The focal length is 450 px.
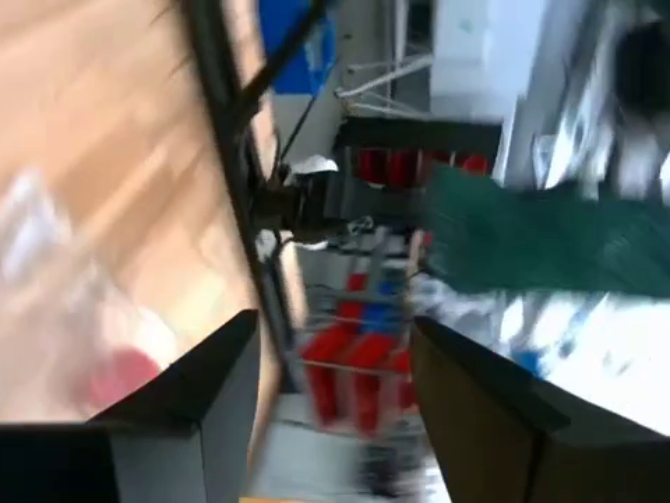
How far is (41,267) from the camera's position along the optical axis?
0.970 ft

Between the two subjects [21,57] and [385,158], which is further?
[385,158]

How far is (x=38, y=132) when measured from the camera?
0.285 meters

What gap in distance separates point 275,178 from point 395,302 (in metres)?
3.063

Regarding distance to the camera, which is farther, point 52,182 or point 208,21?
point 208,21

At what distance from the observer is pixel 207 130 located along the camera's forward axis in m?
0.509

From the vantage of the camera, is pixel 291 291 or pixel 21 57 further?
pixel 291 291

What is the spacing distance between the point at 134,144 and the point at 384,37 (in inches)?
183.34

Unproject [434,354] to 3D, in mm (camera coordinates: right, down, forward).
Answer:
(19, 20, 90)

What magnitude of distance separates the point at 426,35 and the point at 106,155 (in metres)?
4.614

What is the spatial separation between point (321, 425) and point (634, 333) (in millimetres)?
2643

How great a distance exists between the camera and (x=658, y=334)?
3.700 meters

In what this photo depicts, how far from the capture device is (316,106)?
388.3 centimetres

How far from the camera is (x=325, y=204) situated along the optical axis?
56.3cm

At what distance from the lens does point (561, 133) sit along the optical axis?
4804mm

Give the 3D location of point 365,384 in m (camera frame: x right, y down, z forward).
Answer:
(0.208, 0.966, 3.287)

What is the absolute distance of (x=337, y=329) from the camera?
3.456 metres

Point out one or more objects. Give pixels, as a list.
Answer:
- green bandage (571, 229)
